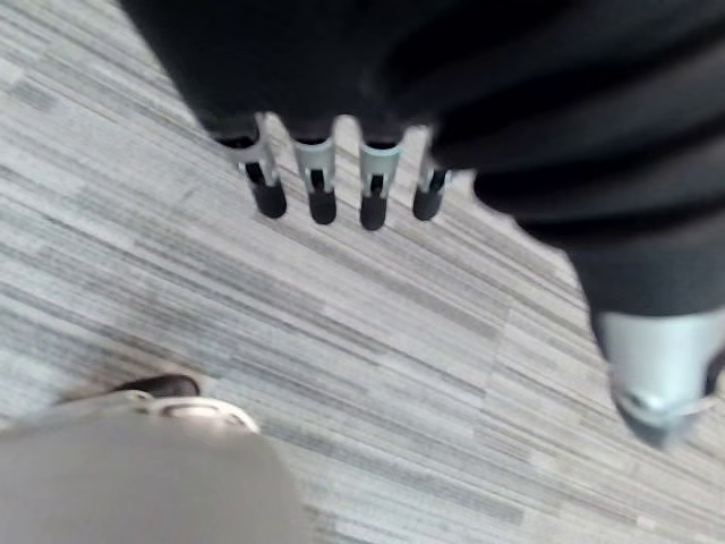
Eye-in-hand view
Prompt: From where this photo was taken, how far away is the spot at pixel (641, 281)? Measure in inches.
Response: 4.8 in

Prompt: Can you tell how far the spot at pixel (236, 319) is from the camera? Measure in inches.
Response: 20.7 in

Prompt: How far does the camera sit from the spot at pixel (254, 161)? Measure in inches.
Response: 5.8 in

